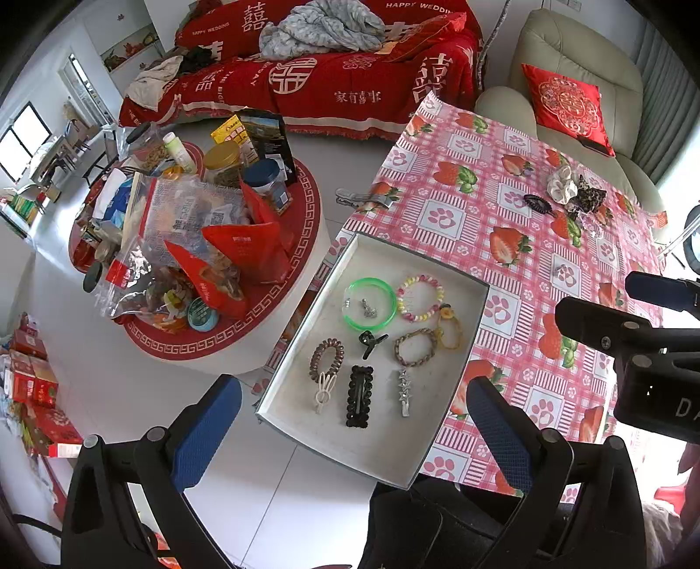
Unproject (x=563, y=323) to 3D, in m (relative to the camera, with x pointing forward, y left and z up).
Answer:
(0.102, -0.102, -0.012)

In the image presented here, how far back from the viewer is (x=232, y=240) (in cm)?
48.8

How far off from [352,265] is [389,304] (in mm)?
85

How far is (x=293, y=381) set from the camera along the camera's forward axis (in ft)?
1.13

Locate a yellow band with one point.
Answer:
[451,328]

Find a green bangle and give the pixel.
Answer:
(370, 304)

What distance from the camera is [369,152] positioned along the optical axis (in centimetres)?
122.6

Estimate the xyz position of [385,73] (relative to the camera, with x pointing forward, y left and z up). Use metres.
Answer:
(0.851, -0.139, 0.966)

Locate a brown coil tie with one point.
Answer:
(327,357)

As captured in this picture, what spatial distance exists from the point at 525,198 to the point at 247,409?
3.379ft

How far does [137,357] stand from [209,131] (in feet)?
5.20

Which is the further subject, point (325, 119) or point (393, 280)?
point (325, 119)

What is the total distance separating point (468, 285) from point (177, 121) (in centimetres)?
235.6

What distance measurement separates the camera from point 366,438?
31.0 centimetres

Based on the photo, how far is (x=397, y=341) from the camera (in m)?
0.35

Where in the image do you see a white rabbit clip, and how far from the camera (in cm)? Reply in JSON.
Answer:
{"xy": [324, 392], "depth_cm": 32.5}

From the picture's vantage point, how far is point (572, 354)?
1.064 feet

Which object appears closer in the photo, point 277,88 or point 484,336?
point 484,336

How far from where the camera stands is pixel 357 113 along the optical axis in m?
1.07

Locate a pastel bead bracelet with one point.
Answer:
(420, 298)

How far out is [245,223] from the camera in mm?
583

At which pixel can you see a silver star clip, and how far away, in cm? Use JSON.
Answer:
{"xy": [404, 390], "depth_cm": 32.3}
